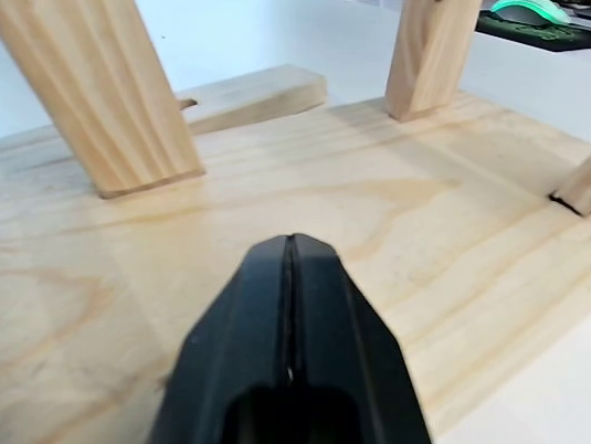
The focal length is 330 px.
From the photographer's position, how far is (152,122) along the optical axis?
0.14 meters

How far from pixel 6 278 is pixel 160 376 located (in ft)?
0.20

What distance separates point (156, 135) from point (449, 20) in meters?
0.16

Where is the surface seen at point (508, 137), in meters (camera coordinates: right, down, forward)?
(0.116, -0.046, 0.190)

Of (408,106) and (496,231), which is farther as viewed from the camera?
(408,106)

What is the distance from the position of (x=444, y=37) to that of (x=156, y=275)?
185 mm

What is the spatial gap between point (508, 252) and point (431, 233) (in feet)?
0.09

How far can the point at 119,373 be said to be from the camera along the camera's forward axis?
86 mm

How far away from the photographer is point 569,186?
0.14 meters

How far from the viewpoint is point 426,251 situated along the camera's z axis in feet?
0.39

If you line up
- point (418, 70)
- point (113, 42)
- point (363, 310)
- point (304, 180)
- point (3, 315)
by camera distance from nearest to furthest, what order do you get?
point (363, 310)
point (3, 315)
point (113, 42)
point (304, 180)
point (418, 70)

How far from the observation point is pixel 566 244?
128mm

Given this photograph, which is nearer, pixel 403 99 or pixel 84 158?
pixel 84 158

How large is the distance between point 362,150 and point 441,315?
3.79 inches

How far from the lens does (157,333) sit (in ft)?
0.30

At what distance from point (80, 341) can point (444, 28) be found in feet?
0.69

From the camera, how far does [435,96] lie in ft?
0.67

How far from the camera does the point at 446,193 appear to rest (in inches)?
5.77

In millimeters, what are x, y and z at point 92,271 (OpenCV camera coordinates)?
(-66, 16, 106)

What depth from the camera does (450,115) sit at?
0.688 ft

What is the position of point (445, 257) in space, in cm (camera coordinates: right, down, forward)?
(5.1, 1.2, 11.7)

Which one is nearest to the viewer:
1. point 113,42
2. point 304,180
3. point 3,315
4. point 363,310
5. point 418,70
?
point 363,310
